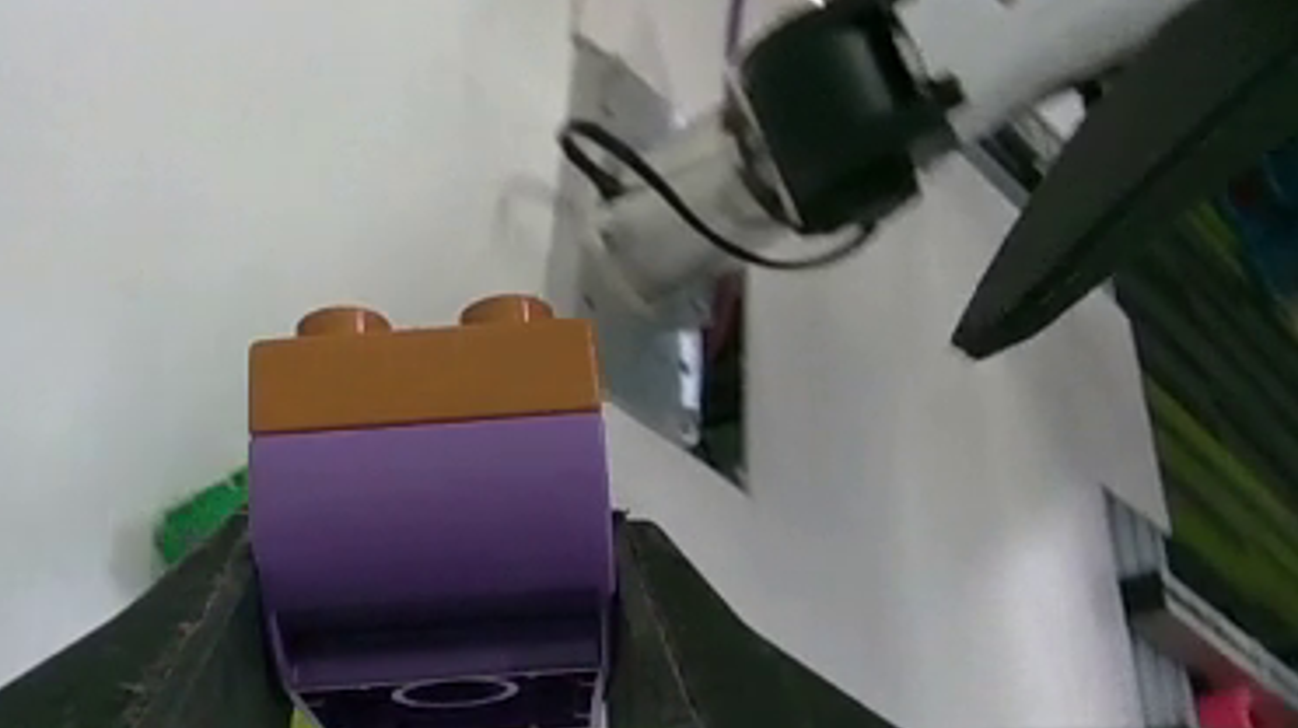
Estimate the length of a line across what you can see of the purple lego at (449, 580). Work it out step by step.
Physical size ~ 3.1 cm
Opposite edges: (263, 593), (612, 569)
Size in the image = sqrt((612 - 263)**2 + (593 - 569)**2) = 350 px
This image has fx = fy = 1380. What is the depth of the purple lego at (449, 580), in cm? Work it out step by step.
Distance from the camera = focal length * physical size / size in the image = 1380 * 3.1 / 350 = 12.2 cm
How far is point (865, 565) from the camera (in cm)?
67.6
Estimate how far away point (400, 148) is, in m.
0.557
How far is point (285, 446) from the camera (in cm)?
12.1
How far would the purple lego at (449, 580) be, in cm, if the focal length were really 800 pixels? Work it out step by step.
Distance from the camera = focal length * physical size / size in the image = 800 * 3.1 / 350 = 7.1 cm
